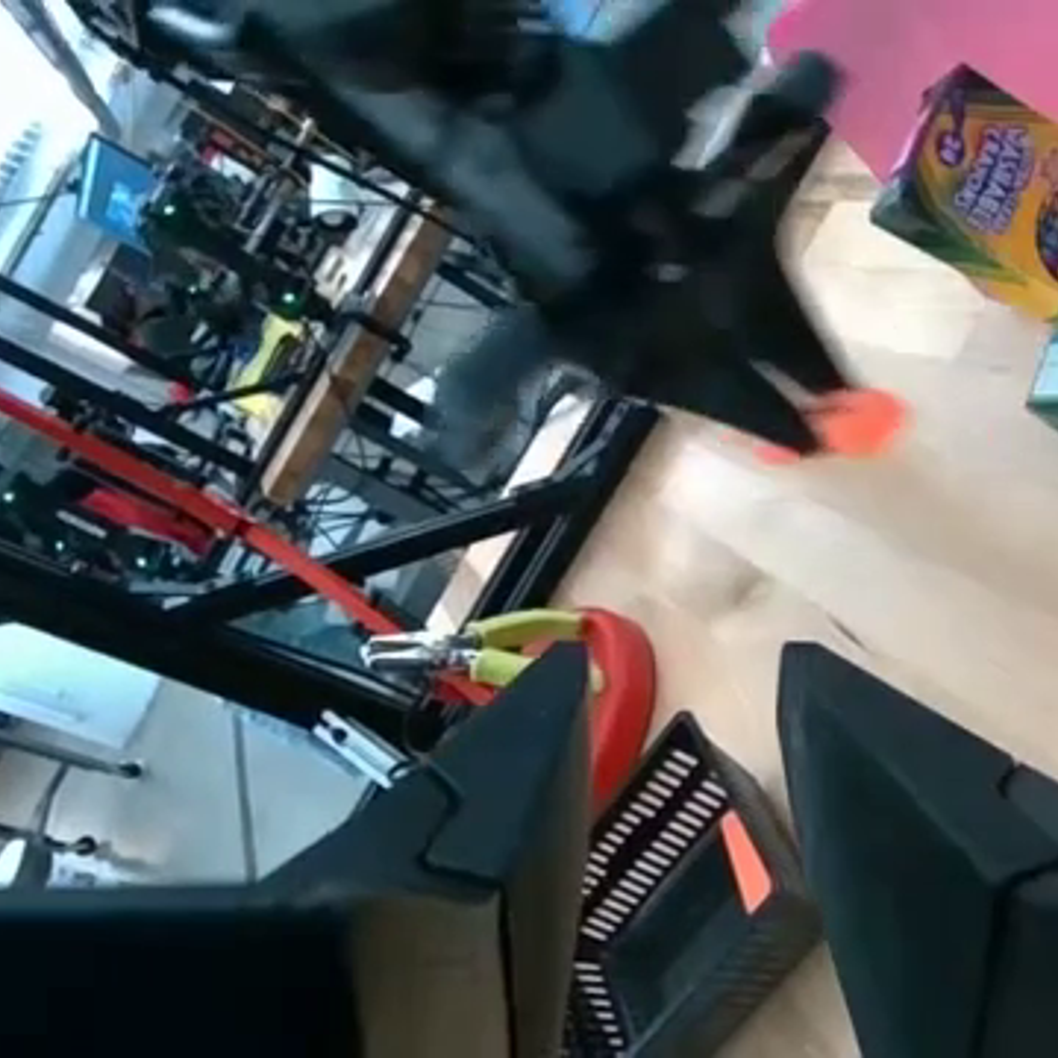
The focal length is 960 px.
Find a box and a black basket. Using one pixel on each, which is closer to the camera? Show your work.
Box: at (994, 186), depth: about 40.2 cm
Black basket: at (700, 915), depth: about 44.4 cm
Comparison: 40.2 < 44.4
Closer to the camera: box
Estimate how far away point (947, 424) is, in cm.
46.7
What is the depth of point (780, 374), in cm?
30.7
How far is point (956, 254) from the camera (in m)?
0.412
